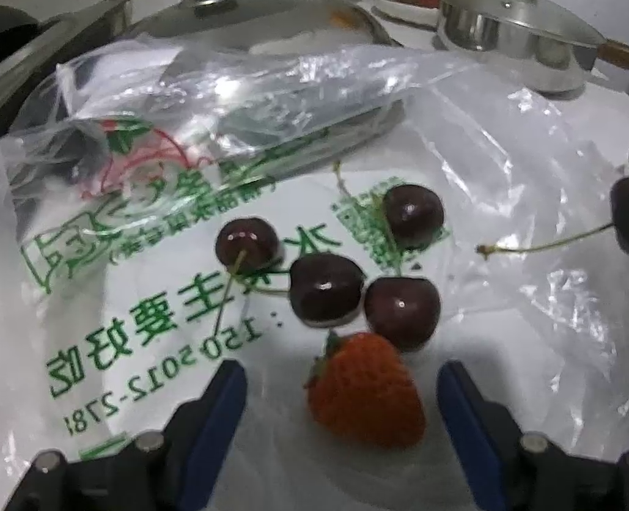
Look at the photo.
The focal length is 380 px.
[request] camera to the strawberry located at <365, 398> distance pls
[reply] ~99 millimeters
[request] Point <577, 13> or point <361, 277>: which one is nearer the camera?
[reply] point <361, 277>
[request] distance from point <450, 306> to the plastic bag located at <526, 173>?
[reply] ~67 millimeters
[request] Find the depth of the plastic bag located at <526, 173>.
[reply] ~141 millimeters
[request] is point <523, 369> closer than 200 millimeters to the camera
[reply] yep
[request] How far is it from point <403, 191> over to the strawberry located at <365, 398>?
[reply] ~93 millimeters
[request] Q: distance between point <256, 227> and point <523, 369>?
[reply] ~121 millimeters
